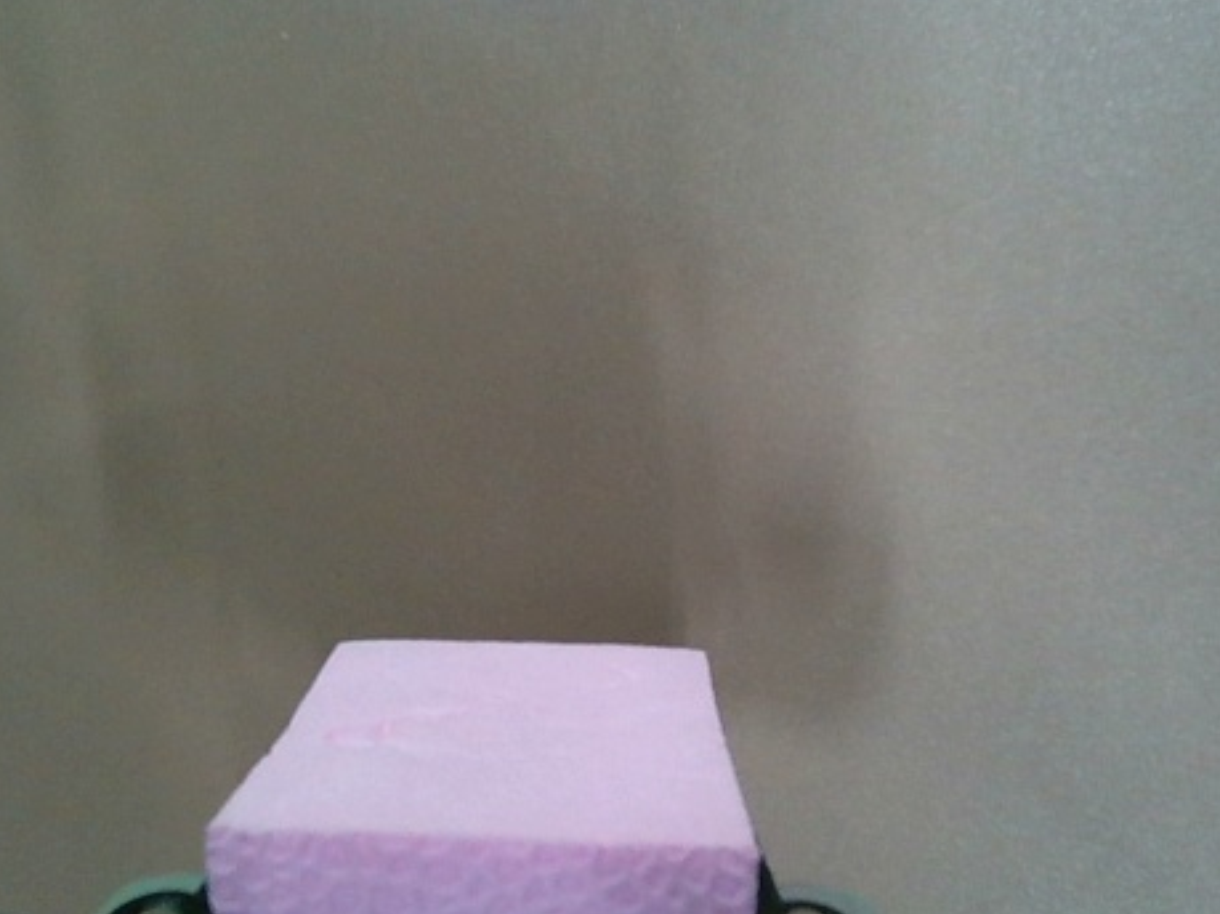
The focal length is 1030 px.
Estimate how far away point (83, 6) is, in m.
0.200
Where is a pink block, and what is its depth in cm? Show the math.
Pixel: (487, 859)
Endpoints: (208, 868), (756, 868)
Apparent span = 756 − 208 = 548 px
Actual span ≈ 5.7 cm
Distance from the camera = focal length × actual span ÷ apparent span = 1030 × 5.7 ÷ 548 = 10.7 cm
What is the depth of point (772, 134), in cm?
16.8
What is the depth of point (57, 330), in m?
0.209
